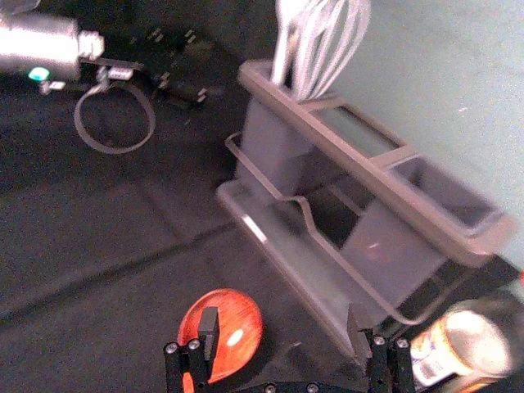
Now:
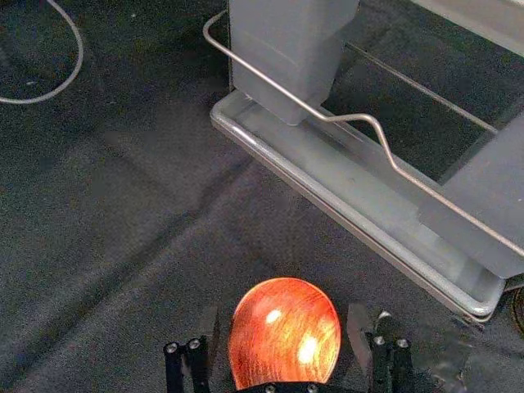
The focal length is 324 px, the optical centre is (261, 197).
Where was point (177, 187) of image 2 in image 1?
[180, 227]
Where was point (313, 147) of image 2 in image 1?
[277, 226]
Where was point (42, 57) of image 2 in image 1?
[121, 131]
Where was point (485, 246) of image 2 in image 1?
[360, 294]
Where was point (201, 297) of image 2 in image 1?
[173, 298]
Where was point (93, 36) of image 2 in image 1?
[157, 127]
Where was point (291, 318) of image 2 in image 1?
[229, 317]
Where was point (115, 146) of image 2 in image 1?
[148, 193]
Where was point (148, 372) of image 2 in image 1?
[119, 336]
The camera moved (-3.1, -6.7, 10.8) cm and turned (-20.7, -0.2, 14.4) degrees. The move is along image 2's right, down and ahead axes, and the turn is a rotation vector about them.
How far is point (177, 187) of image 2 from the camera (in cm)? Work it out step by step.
Match in image 1: (180, 227)
Lens distortion: small
With the camera's turn undone = (180, 227) rotated by (20.7, 0.2, -14.4) degrees = (175, 129)
Parallax in y = 129 − 187 = -58 px
Pixels from centre = 129 − 197 = -68 px
Depth = (focal length × move down − pixels from centre × move ahead) / parallax = (324 × (-6.7) − (-68) × 10.8) / (-58) = (-2170.8 − (-734.4)) / (-58) = -1436.4 / (-58) = 24.8 cm
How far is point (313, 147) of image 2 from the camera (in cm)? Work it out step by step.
Match in image 1: (277, 226)
Lens distortion: small
With the camera's turn undone = (277, 226) rotated by (20.7, 0.2, -14.4) degrees = (271, 103)
Parallax in y = 103 − 147 = -44 px
Pixels from centre = 103 − 197 = -94 px
Depth = (focal length × move down − pixels from centre × move ahead) / parallax = (324 × (-6.7) − (-94) × 10.8) / (-44) = (-2170.8 − (-1015.2)) / (-44) = -1155.6 / (-44) = 26.3 cm
